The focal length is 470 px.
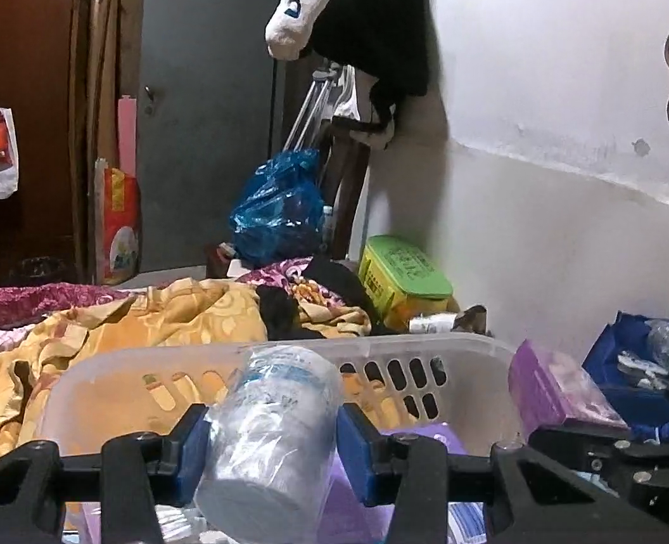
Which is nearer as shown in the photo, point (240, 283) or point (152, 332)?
point (152, 332)

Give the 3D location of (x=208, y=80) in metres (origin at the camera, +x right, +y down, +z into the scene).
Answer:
(-0.647, -1.038, 2.334)

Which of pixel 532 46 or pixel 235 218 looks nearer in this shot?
pixel 532 46

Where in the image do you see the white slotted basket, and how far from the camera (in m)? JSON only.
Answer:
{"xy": [432, 352], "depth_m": 0.308}

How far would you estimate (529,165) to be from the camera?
95.4 cm

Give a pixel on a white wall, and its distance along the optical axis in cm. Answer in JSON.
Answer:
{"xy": [559, 174], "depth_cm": 88.1}

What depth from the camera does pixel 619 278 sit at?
0.760 metres

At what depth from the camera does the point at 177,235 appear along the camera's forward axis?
8.338ft

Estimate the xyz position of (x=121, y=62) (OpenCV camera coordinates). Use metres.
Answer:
(-1.106, -1.158, 2.197)

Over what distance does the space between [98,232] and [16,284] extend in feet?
1.656

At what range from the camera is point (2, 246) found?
1885 millimetres

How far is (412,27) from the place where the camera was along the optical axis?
1.184 m

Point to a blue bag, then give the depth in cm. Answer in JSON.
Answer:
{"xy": [280, 206], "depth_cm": 153.5}

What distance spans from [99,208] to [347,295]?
1608 millimetres

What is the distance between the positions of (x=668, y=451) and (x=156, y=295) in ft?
3.778

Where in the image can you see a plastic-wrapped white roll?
(273,440)

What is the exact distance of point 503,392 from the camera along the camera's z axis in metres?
0.307

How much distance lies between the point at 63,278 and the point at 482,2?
7.003 feet

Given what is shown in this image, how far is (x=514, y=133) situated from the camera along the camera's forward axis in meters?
0.988

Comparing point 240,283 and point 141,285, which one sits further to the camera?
point 141,285

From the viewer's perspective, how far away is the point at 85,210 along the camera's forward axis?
7.049 feet

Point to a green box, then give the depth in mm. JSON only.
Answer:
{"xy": [407, 269], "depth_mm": 1213}
